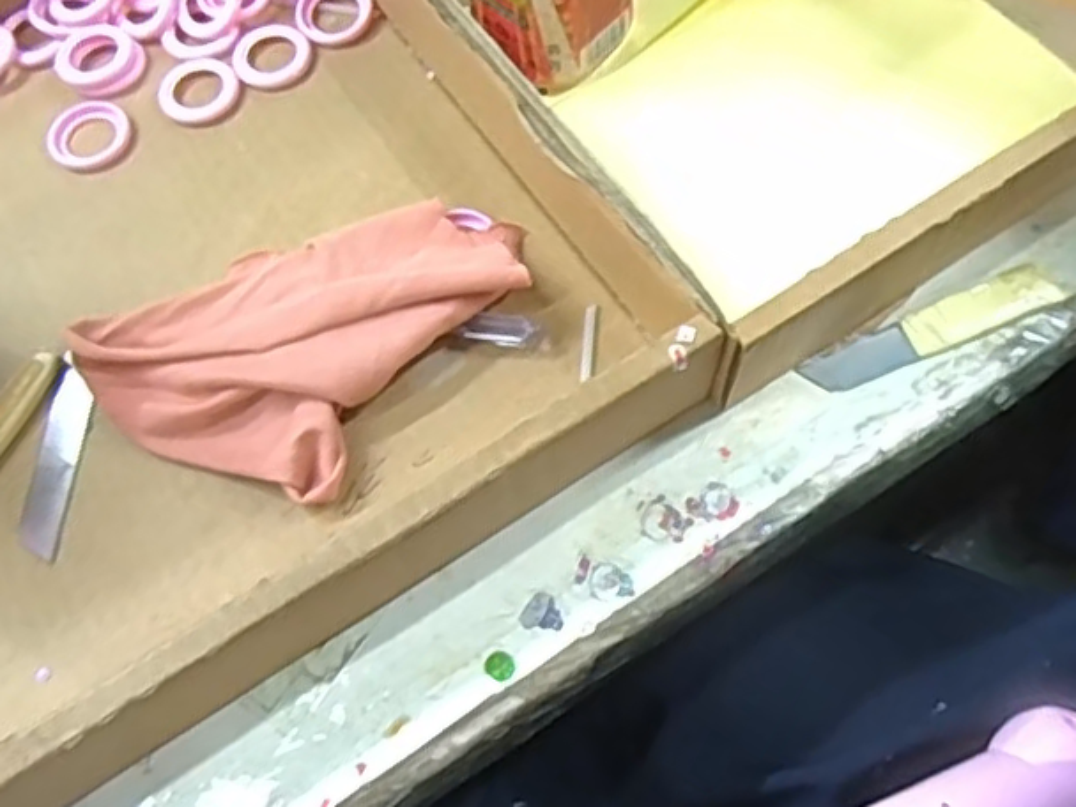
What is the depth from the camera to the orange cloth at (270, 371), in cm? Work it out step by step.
Opposite edges: (123, 433), (529, 274)
Physical span across the line of sight ~ 17.5 cm
Span in the image = sqrt((529 - 123)**2 + (433 - 274)**2) = 436 px
Focal length ~ 1000 px
Depth = focal length * physical span / span in the image = 1000 * 17.5 / 436 = 40.1 cm
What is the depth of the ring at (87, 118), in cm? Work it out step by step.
Opposite edges: (45, 136), (132, 136)
Physical span across the line of sight ~ 4.0 cm
Span in the image = 132 - 45 = 87 px
Depth = focal length * physical span / span in the image = 1000 * 4.0 / 87 = 46.0 cm
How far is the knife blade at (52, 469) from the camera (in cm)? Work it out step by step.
Opposite edges: (79, 372), (33, 554)
Physical span across the line of sight ~ 7.5 cm
Span in the image = sqrt((79 - 33)**2 + (554 - 372)**2) = 188 px
Depth = focal length * physical span / span in the image = 1000 * 7.5 / 188 = 39.9 cm
